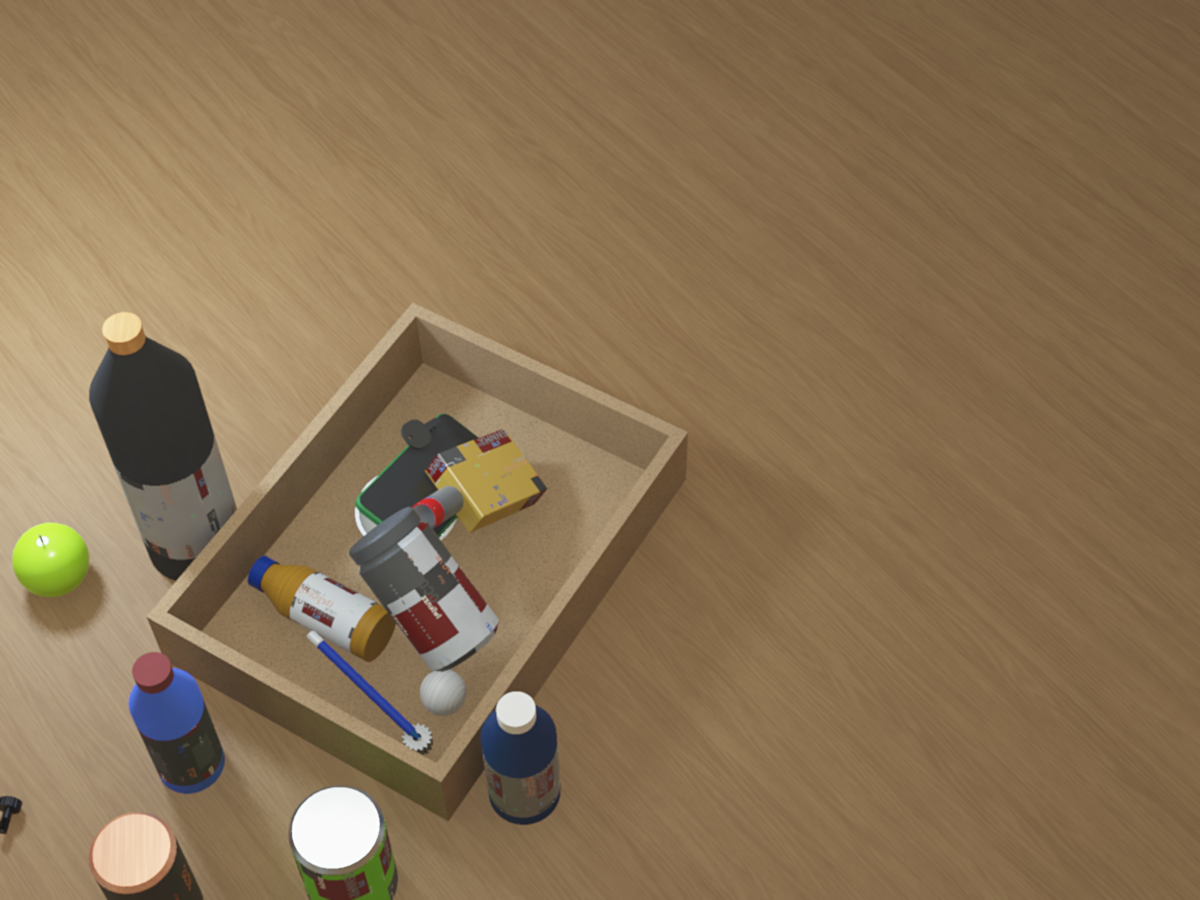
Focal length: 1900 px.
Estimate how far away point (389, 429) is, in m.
1.81
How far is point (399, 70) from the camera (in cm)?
209.4
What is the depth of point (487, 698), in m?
1.56
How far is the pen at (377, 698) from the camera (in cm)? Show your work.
Physical span ≈ 13.5 cm
Edge pixels: (309, 633), (421, 740)
Span in the image = √((421 − 309)² + (740 − 633)²) = 155 px
Distance from the camera = focal length × physical span ÷ span in the image = 1900 × 13.5 ÷ 155 = 165.5 cm
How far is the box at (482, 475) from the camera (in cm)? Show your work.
Physical span ≈ 7.7 cm
Edge pixels: (461, 445), (511, 514)
Span in the image = √((511 − 461)² + (514 − 445)²) = 85 px
Distance from the camera = focal length × physical span ÷ span in the image = 1900 × 7.7 ÷ 85 = 172.1 cm
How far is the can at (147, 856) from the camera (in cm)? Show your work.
Physical span ≈ 7.0 cm
Edge pixels: (89, 856), (184, 856)
Span in the image = 184 − 89 = 95 px
Distance from the camera = focal length × physical span ÷ span in the image = 1900 × 7.0 ÷ 95 = 140.0 cm
